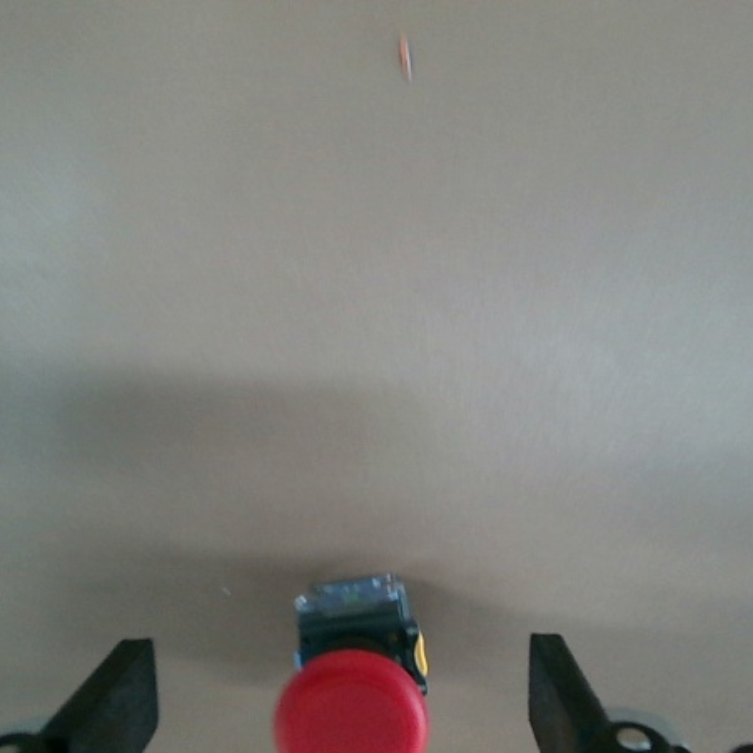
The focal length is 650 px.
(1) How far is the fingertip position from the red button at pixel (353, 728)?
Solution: About 0.7 inches straight-line.
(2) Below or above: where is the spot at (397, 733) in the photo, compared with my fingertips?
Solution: In the photo, the spot at (397, 733) is below the fingertips.
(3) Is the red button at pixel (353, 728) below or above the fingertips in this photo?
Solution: In the photo, the red button at pixel (353, 728) is below the fingertips.
